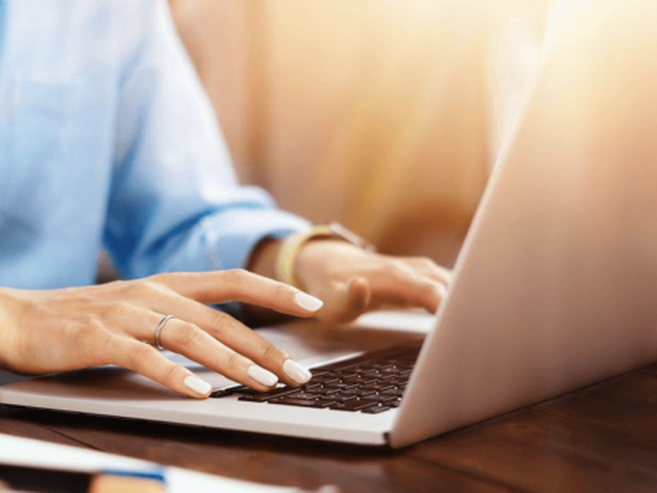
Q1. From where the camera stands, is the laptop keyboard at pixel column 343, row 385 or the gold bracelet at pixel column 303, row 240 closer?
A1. It looks like the laptop keyboard is nearer.

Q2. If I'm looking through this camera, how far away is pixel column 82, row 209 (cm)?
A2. I'd say 115.0cm.

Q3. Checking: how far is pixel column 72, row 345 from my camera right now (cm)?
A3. Looks like 73.0cm.

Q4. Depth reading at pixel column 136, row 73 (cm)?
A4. It's roughly 118.7cm from the lens.

